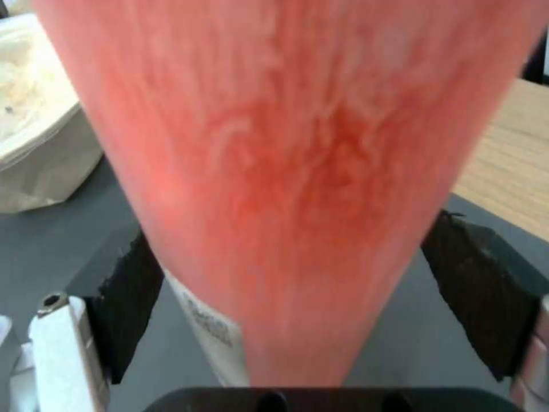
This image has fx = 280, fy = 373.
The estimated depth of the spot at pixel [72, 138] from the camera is 20 cm.
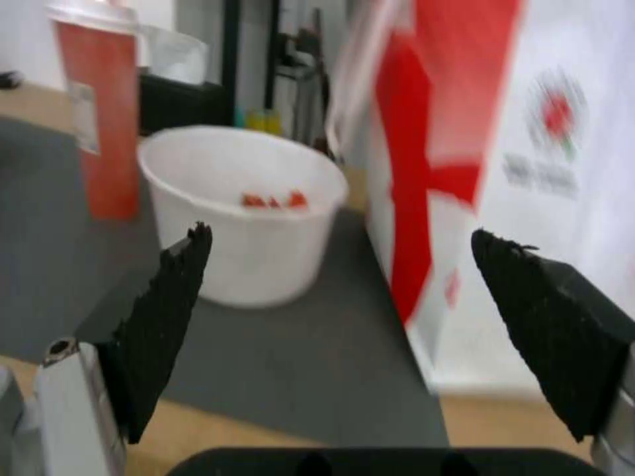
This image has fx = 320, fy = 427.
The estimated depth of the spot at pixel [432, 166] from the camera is 25 cm.
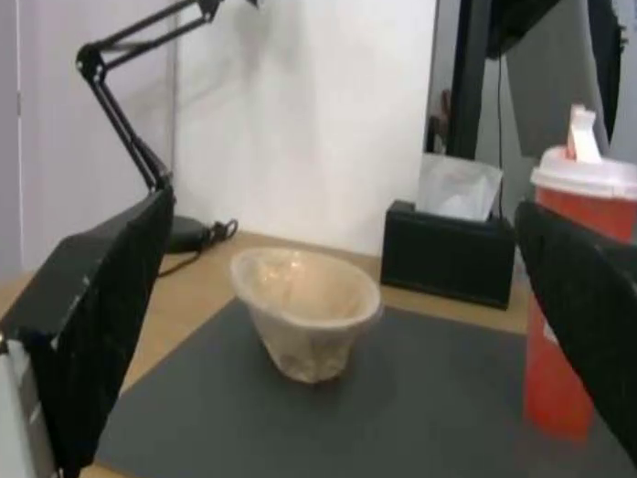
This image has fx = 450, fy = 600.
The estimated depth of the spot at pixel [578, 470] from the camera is 37 cm.
